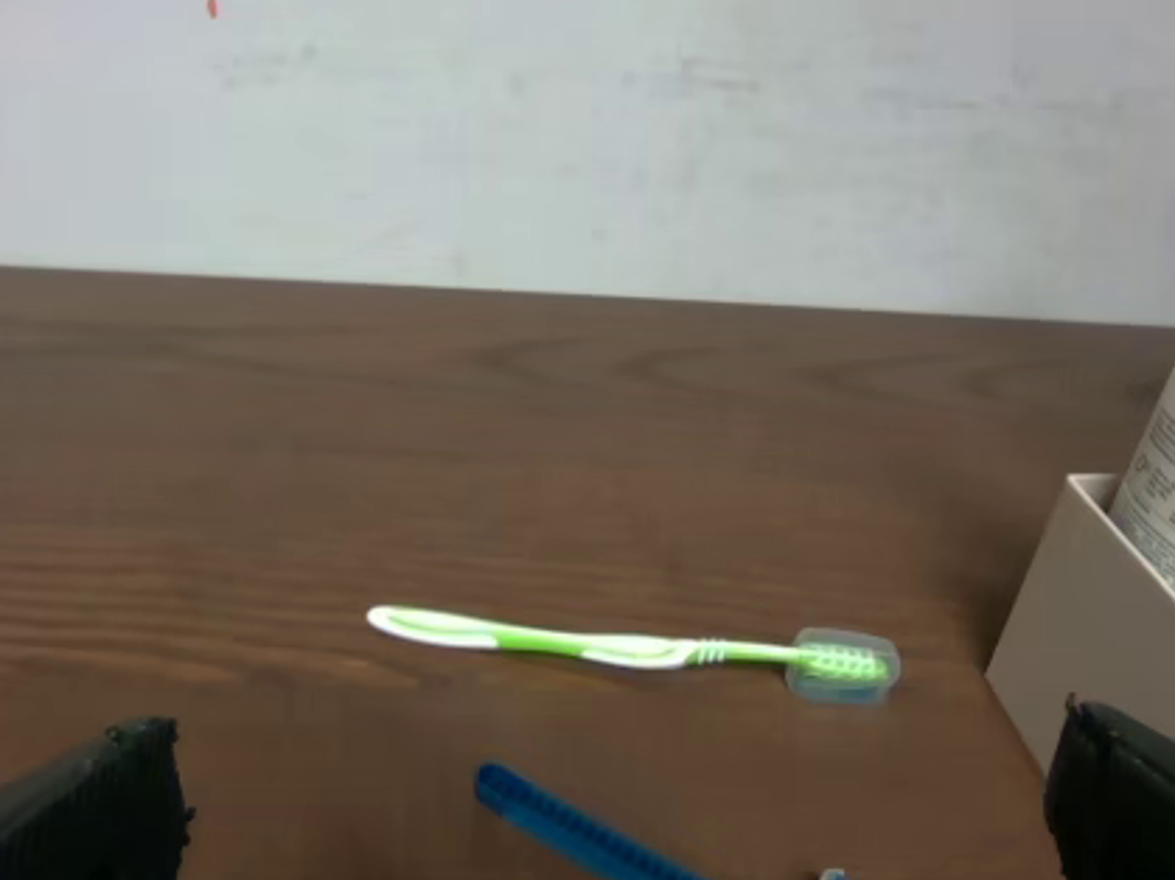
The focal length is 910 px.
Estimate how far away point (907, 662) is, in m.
0.345
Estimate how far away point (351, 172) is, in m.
0.570
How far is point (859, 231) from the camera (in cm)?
59.7
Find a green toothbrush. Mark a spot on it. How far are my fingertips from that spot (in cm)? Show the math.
Where the fingertips would meet: pixel (589, 758), depth ≈ 9.5 cm
Green toothbrush: pixel (845, 668), depth ≈ 31.4 cm
Forward = object depth − fingertip depth = 31.4 − 9.5 = 21.9 cm
Right of the fingertips ≈ 8.6 cm
Down from the fingertips ≈ 4.6 cm
Straight-line distance = √(forward² + right² + down²) = √(21.9² + 8.6² + 4.6²) = 24.0 cm
